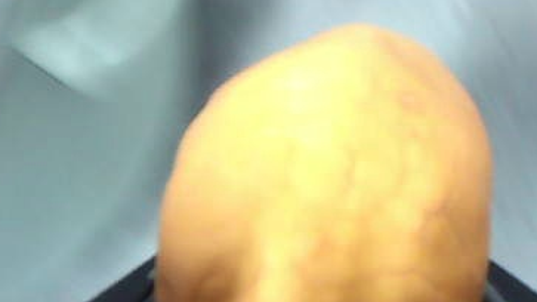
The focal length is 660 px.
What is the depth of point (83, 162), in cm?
23.0
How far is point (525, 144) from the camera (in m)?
0.278
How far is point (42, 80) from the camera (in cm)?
19.4
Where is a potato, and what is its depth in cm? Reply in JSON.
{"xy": [323, 256], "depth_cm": 8.2}
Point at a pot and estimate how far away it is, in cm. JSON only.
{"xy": [28, 79], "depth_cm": 19.0}
